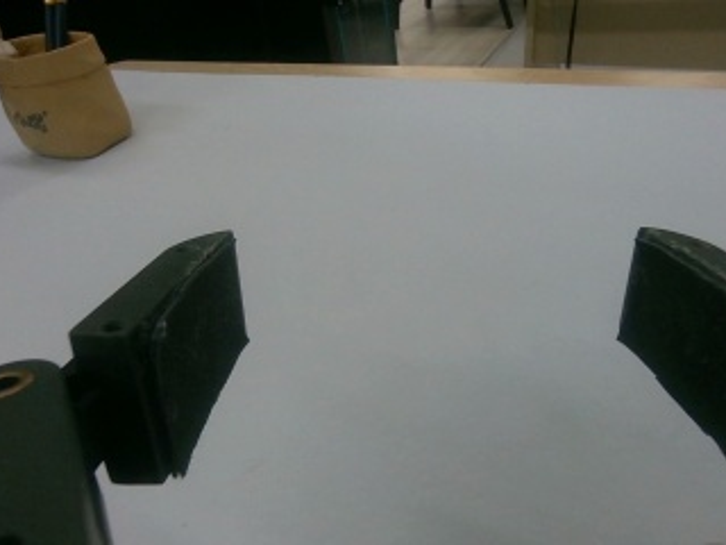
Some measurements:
need width of the pen holder
Report lengths in mm. A rough figure will do. 80
Estimate depth: the pen holder. Report lengths in mm. A rough figure will do. 354
